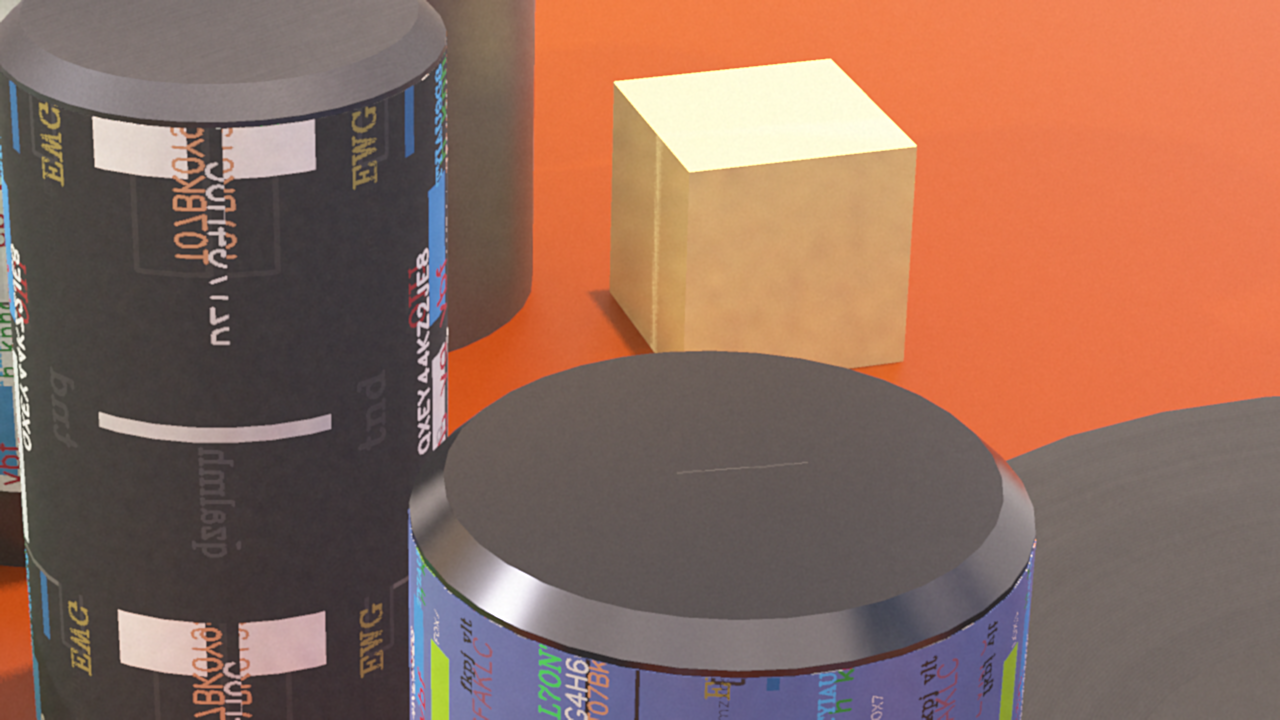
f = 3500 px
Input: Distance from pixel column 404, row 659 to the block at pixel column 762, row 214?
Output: 154 millimetres
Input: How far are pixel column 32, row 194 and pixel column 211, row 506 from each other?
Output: 52 millimetres
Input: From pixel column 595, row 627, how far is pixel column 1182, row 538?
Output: 237 millimetres
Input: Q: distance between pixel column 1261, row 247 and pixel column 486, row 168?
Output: 173 millimetres
